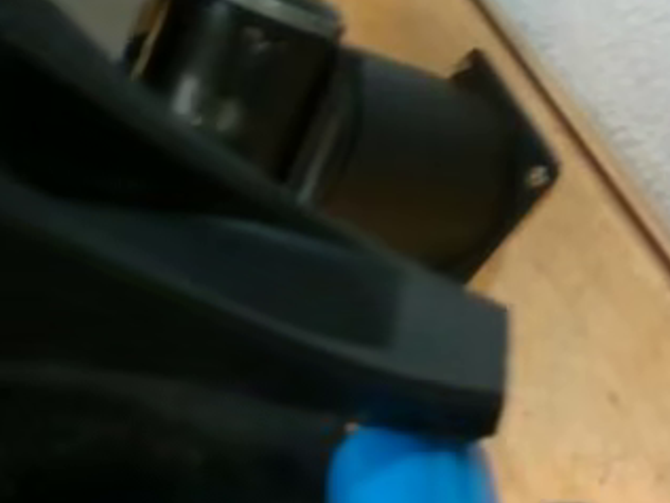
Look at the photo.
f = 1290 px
The extra depth of the point at [533, 476] over the point at [200, 26] is 6.3 centimeters.
In this image, the depth of the point at [96, 476] is roughly 13.2 centimeters.
Along the camera's viewing axis, the point at [486, 166] is 49.8 centimeters out.
The estimated depth of the point at [47, 353] from the camera is 11.7 centimeters.
Along the camera's viewing axis, the point at [442, 240] is 50.6 centimeters out.
The estimated depth of the point at [230, 183] from the camera is 13.8 centimeters.
